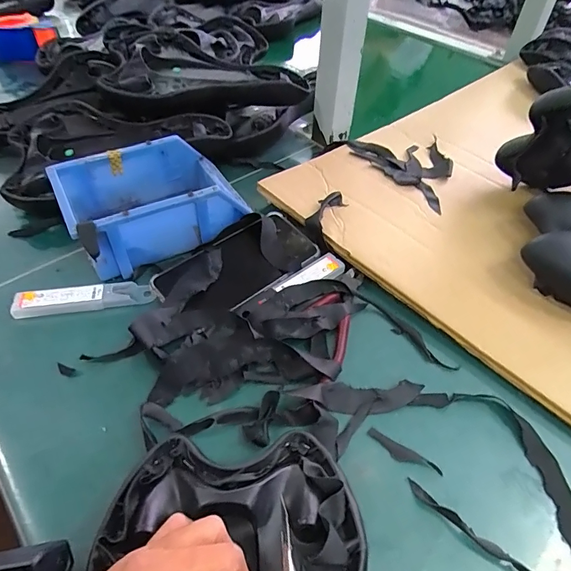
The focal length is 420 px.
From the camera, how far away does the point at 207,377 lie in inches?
14.08

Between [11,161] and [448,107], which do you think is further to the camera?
[448,107]

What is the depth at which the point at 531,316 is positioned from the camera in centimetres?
40.3

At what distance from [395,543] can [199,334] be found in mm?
222

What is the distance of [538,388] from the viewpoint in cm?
35.2

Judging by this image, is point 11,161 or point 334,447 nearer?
point 334,447

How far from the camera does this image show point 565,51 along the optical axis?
0.76 m

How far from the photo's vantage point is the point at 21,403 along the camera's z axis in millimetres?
343

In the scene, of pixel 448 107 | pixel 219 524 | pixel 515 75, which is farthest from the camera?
pixel 515 75

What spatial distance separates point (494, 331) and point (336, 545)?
249 millimetres

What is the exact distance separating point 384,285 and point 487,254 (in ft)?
0.41

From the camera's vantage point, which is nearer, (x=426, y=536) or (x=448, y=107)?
(x=426, y=536)

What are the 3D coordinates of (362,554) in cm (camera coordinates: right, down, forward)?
(4.2, 14.7, 23.1)

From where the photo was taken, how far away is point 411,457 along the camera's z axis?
321 mm

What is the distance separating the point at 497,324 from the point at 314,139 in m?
0.38

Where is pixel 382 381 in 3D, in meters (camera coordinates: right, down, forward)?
(0.082, 0.082, 0.360)

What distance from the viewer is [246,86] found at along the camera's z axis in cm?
55.1

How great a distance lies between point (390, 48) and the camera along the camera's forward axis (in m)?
1.43

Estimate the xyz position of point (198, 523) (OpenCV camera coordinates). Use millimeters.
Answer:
(-48, 130, 231)

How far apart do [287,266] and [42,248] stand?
0.28 m

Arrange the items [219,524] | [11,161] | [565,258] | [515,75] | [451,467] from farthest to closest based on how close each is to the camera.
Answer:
[515,75]
[11,161]
[565,258]
[451,467]
[219,524]

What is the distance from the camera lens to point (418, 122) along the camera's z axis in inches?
25.92

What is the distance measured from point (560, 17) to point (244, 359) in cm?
112.0
